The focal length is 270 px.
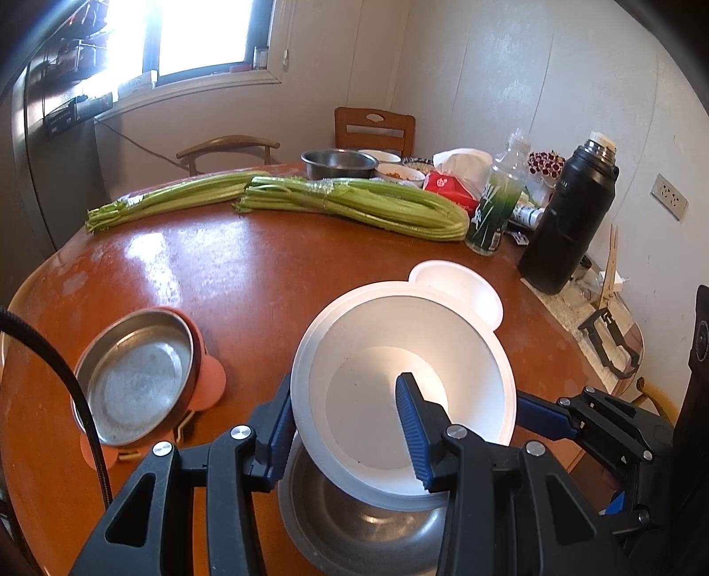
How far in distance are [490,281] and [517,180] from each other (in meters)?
0.172

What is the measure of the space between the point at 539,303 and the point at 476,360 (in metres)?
0.342

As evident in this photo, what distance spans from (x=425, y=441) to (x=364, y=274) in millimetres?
293

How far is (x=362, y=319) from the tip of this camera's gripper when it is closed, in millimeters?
30

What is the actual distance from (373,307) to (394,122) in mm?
1320

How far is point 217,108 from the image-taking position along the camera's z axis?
2.880ft

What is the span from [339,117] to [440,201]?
2.957 ft

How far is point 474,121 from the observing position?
0.810 m

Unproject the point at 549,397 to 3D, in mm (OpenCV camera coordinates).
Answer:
(237, 106, 250)

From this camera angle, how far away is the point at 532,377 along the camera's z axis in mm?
270

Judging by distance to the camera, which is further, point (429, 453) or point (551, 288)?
point (551, 288)

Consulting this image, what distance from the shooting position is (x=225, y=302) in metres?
0.289

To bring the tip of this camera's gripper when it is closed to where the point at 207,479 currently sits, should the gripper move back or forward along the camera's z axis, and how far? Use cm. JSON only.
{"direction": "back", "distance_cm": 7.5}

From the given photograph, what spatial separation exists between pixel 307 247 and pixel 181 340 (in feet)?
0.750

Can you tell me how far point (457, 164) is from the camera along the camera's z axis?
444 mm

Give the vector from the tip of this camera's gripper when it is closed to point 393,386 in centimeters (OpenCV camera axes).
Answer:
(2.3, 0.8, 1.4)

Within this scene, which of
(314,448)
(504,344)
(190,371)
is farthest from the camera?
(504,344)

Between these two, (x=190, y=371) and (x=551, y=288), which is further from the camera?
(x=551, y=288)

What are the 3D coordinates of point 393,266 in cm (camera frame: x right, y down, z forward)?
(5.8, -5.9, 37.6)

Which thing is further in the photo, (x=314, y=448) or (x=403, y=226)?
(x=403, y=226)

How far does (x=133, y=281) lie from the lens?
0.291m

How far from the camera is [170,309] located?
0.709ft

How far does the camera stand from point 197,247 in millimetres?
354

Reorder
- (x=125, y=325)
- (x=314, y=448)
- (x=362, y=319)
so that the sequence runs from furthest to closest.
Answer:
(x=125, y=325) > (x=362, y=319) > (x=314, y=448)

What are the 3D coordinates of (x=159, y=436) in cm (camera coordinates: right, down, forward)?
(-13.6, 9.0, 14.2)

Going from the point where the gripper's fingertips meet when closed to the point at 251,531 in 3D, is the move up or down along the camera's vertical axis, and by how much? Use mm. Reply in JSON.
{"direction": "down", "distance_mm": 18}

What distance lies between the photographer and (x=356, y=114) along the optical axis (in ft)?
3.297
